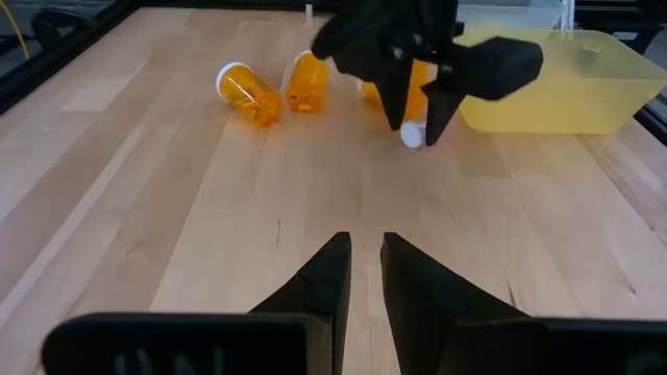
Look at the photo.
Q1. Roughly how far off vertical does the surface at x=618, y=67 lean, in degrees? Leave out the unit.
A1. 19

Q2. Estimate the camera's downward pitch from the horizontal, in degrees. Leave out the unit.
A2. 44

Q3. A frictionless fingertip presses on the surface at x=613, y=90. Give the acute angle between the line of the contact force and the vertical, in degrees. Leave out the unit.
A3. 86

